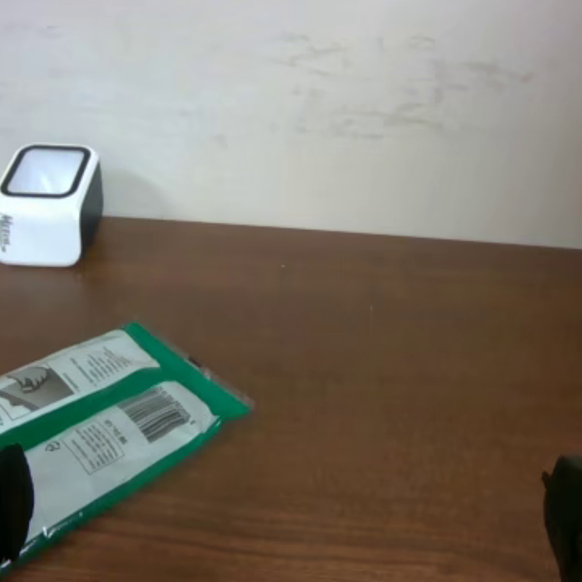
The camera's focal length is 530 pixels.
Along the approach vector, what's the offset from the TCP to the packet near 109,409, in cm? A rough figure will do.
approximately 19 cm

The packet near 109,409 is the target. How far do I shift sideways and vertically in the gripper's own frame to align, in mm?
103 mm to the left; 129 mm down

